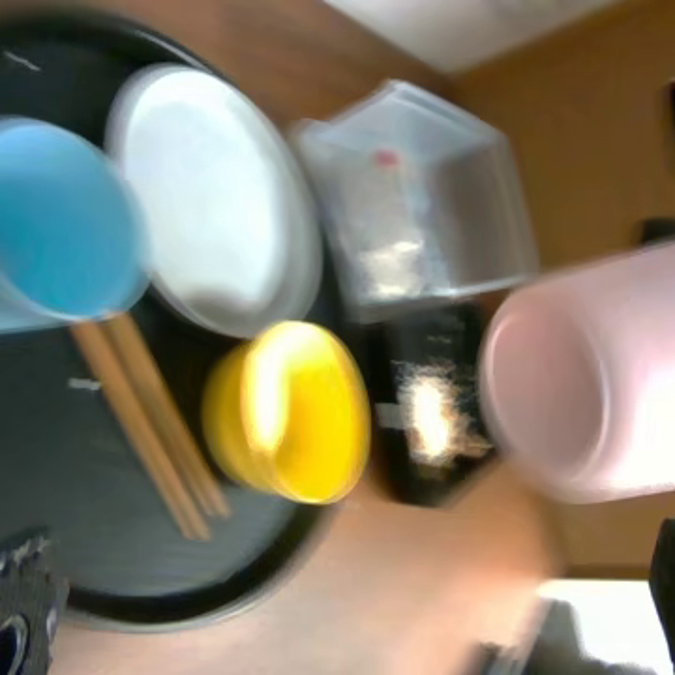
(1) In a left-right mirrored copy of this photo, which side shows the wooden chopstick at (94, 345), left or right?
Solution: right
(2) Cutting the print down the middle and keeping only the left piece, would you still have most of the small blue cup at (12, 237)?
Solution: yes
